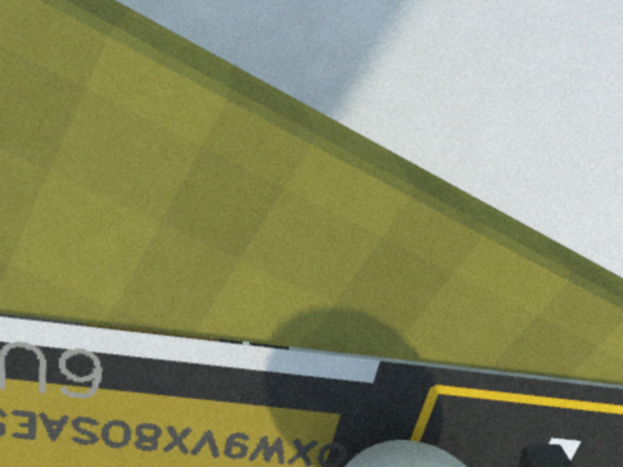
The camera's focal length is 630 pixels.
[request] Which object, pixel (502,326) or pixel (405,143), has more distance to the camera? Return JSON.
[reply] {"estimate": "pixel (405,143)"}
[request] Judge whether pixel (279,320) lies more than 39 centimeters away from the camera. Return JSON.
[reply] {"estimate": false}
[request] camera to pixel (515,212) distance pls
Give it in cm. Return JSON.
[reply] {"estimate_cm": 121.6}
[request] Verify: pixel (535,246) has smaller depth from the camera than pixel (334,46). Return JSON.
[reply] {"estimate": true}
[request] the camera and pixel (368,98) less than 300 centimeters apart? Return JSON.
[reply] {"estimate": true}
